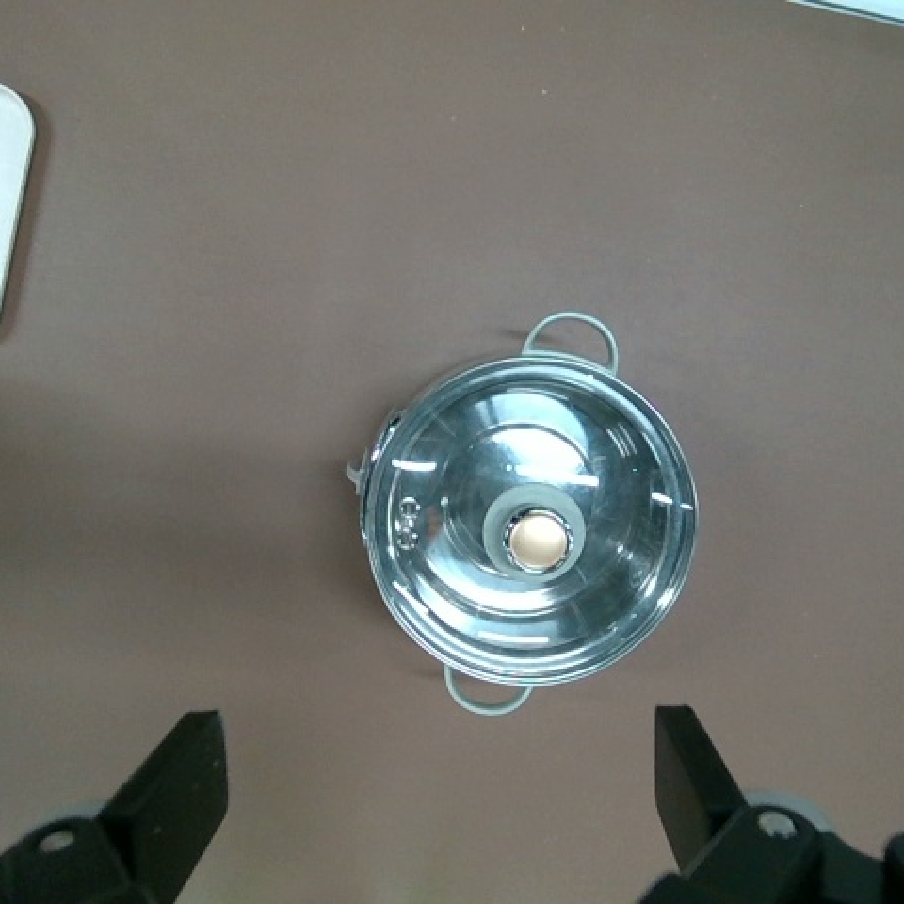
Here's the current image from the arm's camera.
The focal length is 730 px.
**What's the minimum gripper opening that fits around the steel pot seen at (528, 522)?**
Something like 9.7 inches.

